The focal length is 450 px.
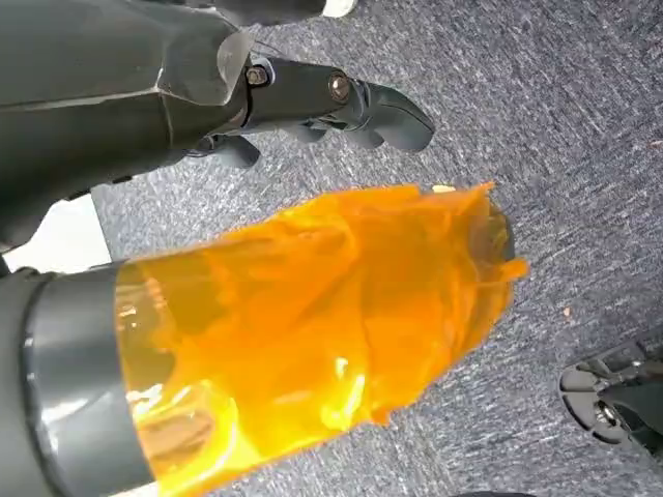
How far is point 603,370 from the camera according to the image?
19.57 inches

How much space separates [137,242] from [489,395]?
1.004 meters

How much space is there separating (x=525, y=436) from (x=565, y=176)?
331 millimetres

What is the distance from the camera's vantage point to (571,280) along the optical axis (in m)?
0.530

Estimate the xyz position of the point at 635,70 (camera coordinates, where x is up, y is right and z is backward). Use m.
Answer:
(0.189, 0.322, -0.479)

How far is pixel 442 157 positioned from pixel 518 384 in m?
0.318

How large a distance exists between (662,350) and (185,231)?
92.2 cm

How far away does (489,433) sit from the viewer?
606mm

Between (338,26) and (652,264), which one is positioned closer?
(652,264)

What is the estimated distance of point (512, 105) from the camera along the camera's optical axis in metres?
0.562

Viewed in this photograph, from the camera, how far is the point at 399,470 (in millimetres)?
702

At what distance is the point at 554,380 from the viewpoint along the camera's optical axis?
54.9 centimetres

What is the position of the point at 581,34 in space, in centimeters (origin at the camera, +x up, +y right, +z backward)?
(24.2, 28.2, -50.9)

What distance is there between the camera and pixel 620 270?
19.60 inches

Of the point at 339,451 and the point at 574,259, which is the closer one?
the point at 574,259

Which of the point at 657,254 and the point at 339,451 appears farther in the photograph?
the point at 339,451

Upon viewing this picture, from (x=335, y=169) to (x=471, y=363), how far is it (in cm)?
37.2

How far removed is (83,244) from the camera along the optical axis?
124.8 cm

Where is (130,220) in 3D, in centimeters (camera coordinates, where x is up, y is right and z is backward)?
(8.2, -57.6, -124.2)

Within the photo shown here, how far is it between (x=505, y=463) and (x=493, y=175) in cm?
38.3

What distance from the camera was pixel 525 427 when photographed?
575 mm
